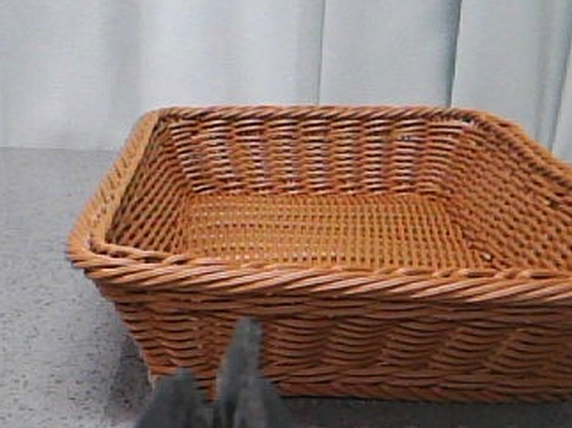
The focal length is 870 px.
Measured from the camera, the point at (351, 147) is 61.8 centimeters away.
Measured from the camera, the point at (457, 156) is 60.7 centimeters away.
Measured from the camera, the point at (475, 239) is 51.8 centimeters away.
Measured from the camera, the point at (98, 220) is 35.1 centimeters away.
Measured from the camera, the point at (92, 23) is 75.4 centimeters away.
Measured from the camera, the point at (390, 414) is 34.5 centimeters away.
